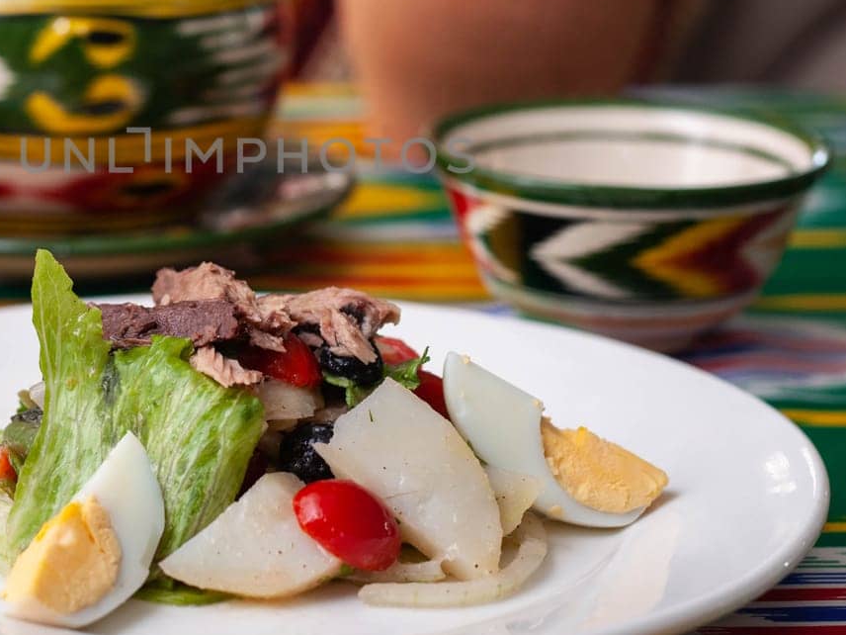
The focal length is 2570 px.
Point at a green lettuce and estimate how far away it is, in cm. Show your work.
Location: (118, 406)
Edge pixels: (36, 332), (232, 498)
Size in pixels = √((232 − 36)² + (498 − 332)²) = 257 px
Real size ≈ 5.9 cm
Distance from the camera = focal length × real size ÷ size in pixels = 2570 × 5.9 ÷ 257 = 59.0 cm
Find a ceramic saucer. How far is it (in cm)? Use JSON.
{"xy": [93, 250], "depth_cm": 74.8}
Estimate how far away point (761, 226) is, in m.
0.709
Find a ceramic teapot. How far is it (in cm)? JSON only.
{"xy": [56, 12], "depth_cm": 77.5}
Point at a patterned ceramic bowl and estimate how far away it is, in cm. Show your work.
Location: (626, 211)
Edge pixels: (452, 198), (797, 218)
Size in pixels = √((797 − 452)² + (218 − 198)²) = 346 px
Real size ≈ 9.6 cm
Distance from the camera = focal length × real size ÷ size in pixels = 2570 × 9.6 ÷ 346 = 71.3 cm
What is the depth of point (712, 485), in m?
0.605
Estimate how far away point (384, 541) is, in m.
0.576
